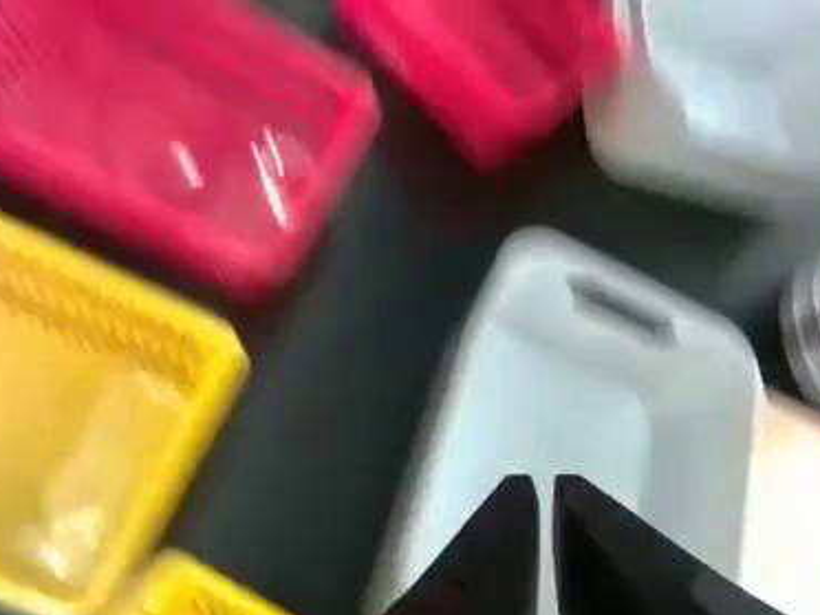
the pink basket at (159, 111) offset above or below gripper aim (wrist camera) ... up 0.064 m
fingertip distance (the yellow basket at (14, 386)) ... 0.265 m
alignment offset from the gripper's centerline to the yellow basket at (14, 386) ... left 0.201 m; down 0.039 m
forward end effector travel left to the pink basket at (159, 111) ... 0.267 m
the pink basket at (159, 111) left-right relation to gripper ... left
